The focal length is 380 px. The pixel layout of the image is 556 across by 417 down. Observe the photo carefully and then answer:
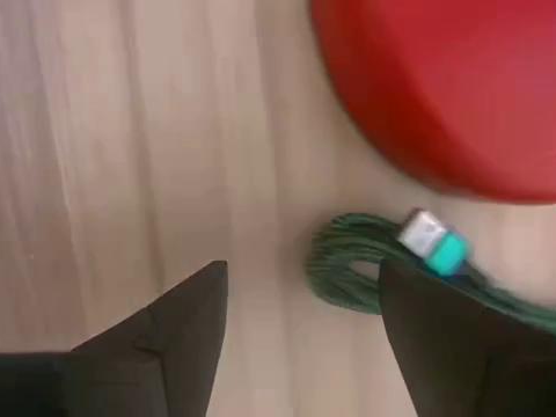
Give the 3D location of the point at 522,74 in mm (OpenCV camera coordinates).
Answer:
(70, -38, 107)

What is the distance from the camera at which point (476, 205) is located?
0.467ft

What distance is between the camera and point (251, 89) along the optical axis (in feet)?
0.376

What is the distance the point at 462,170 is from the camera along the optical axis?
110 millimetres

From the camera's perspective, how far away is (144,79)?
0.348ft

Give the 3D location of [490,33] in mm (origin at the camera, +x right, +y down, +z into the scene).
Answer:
(58, -48, 103)

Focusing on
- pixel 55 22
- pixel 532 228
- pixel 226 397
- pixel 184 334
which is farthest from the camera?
pixel 532 228

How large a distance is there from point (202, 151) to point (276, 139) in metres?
0.023

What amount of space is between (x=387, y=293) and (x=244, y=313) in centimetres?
4.8

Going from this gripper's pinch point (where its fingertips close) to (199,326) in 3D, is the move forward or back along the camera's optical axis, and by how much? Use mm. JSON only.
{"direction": "back", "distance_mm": 36}

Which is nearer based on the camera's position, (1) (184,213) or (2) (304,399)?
(1) (184,213)

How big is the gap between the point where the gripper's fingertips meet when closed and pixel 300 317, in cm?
2.7

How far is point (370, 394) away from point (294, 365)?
0.034 m

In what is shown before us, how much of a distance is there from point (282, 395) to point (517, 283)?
105mm

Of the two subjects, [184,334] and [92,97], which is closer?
[184,334]

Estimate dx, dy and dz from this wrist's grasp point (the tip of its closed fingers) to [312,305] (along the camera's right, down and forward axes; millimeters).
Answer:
(3, 14, 21)

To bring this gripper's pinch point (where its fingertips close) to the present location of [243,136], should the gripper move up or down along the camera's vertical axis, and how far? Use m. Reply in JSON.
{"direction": "up", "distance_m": 0.042}

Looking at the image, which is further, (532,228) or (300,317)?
(532,228)

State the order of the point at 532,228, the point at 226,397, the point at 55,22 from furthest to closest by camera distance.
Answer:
the point at 532,228, the point at 226,397, the point at 55,22

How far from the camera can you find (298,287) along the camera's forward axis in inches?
5.03

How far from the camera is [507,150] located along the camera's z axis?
0.110 m

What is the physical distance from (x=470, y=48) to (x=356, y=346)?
0.103 m

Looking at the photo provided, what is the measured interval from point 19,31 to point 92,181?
4.2cm

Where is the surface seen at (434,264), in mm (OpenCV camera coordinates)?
(50, 18, 121)

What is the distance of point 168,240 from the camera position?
0.374 ft

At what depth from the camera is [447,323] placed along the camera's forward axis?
7.4 centimetres

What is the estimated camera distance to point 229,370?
0.125 m
